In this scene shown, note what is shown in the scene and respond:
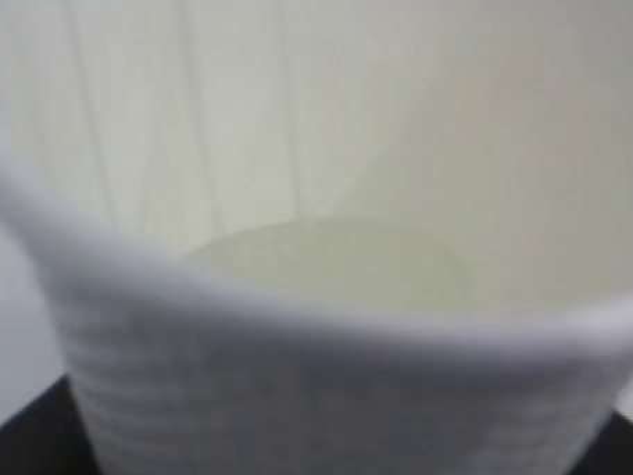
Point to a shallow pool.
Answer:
(328, 260)

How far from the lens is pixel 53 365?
424mm

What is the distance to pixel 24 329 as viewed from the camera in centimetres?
44.9

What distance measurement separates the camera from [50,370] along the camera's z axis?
42.2 centimetres

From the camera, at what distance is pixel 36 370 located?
42.2 cm
